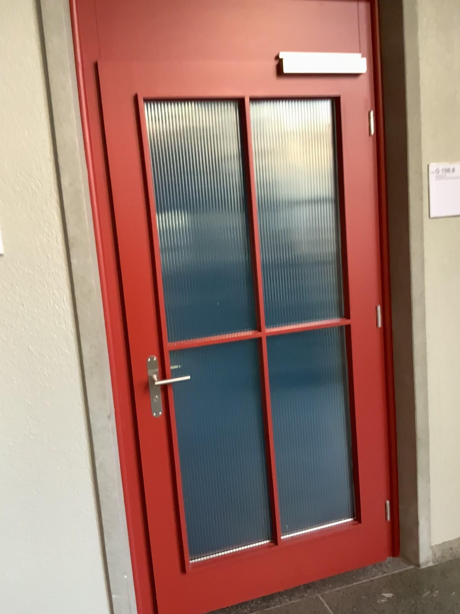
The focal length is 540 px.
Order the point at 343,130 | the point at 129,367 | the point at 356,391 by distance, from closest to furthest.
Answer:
the point at 129,367
the point at 343,130
the point at 356,391

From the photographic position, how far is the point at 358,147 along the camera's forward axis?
2122 mm

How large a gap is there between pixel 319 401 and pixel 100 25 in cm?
161

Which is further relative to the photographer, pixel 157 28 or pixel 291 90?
pixel 291 90

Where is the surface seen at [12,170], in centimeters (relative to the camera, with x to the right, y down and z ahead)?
(-69, -43, 169)

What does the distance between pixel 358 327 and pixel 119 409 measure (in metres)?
1.01

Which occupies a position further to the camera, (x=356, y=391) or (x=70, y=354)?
(x=356, y=391)

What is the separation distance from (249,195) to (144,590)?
1.57 meters

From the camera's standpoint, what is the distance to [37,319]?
5.79 feet

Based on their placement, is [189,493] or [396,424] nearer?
[189,493]

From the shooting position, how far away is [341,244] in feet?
6.96

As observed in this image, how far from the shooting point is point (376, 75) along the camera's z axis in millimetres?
2122

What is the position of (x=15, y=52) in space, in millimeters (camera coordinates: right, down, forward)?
(-664, -785, 1647)

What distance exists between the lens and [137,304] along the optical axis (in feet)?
6.31

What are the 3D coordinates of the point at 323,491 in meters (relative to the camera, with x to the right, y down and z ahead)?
(0.40, 0.78, 2.27)

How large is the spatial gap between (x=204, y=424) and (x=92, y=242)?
0.81m

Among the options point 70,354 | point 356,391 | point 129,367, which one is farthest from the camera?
point 356,391

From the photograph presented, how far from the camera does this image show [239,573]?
2181 mm

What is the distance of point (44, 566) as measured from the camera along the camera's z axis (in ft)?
6.13

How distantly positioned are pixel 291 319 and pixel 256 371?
0.26 metres

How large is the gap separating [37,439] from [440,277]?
5.54 ft

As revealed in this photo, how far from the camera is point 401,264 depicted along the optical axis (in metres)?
2.16

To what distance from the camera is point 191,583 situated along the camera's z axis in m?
2.12
